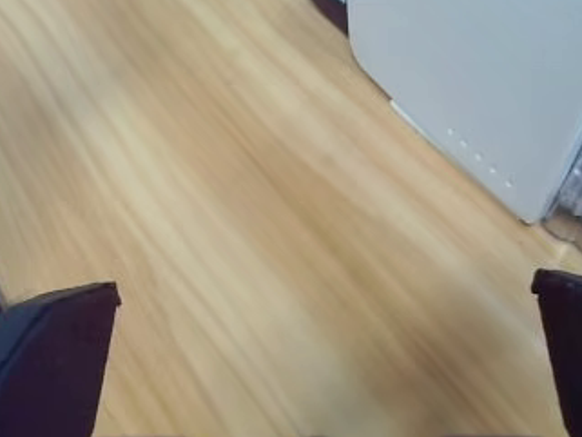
What's the extra depth of the point at (225, 58) beyond the point at (475, 87)? Round it. Answer in a sentence.
Behind the point at (475, 87), at a greater camera distance, sits the point at (225, 58), by 5 inches.
Is the point at (312, 48) or the point at (572, 98) the nearer one? Answer in a sentence.
Between the point at (572, 98) and the point at (312, 48), the nearer to the camera turns out to be the point at (572, 98).
Which is at a greater distance from the camera, the point at (312, 15) or the point at (494, 209)? Answer in a sentence.
Of the two, the point at (312, 15) and the point at (494, 209), the farther is the point at (312, 15).
What distance is the point at (350, 102) from the camera at? Round it. Answer in a sentence.
The point at (350, 102) appears at a camera distance of 15 inches.
